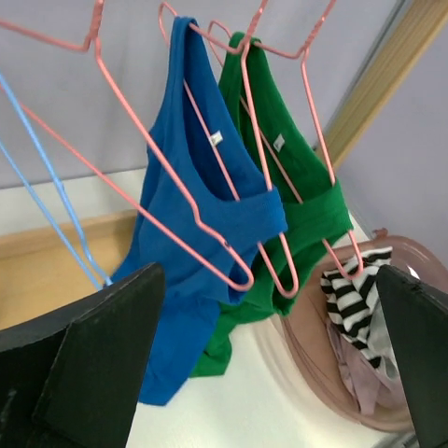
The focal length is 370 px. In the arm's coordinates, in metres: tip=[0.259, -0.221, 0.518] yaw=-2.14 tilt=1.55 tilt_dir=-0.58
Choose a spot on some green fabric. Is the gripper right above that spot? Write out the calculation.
Green fabric: at (315, 219)
Where the gripper would land: (150, 447)
Offset right in the image ≈ 0.092 m
Offset up in the image ≈ 0.162 m
Image right, in the arm's axes = (cos(yaw), sin(yaw)) = (cos(-2.14), sin(-2.14)) = (-0.539, -0.842)
Image up, in the arm's axes = (-sin(yaw), cos(yaw)) = (0.842, -0.539)
Move = offset right × image right + offset up × image up = 0.092 × (-0.539, -0.842) + 0.162 × (0.842, -0.539) = (0.087, -0.165) m
New position = tip + move = (0.259, -0.221) + (0.087, -0.165) = (0.346, -0.386) m
Length of the move = √(0.087² + (-0.165)²) = 0.187 m
Lined up (within 0.02 m)? 0.187 ≥ 0.02, so no
